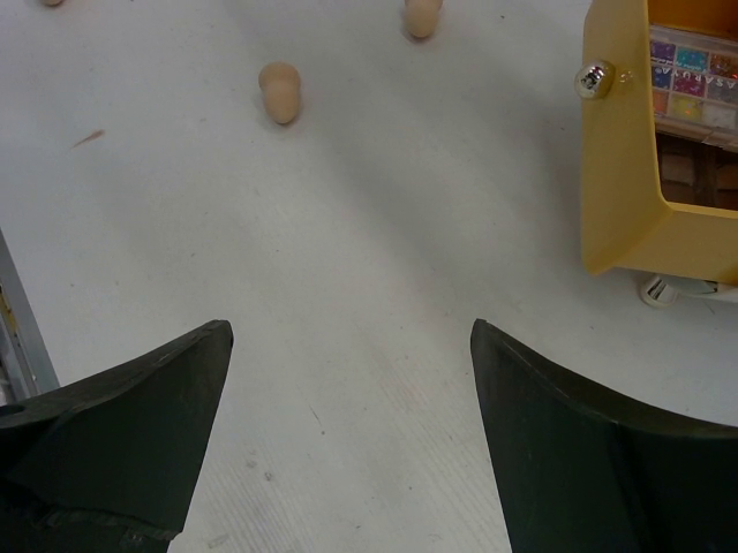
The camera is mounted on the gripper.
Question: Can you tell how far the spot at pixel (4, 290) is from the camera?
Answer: 37.7 cm

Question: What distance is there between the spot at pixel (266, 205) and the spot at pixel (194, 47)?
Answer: 21.4 cm

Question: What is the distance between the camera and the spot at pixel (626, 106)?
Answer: 24.1 cm

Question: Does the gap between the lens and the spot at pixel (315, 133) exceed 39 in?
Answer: no

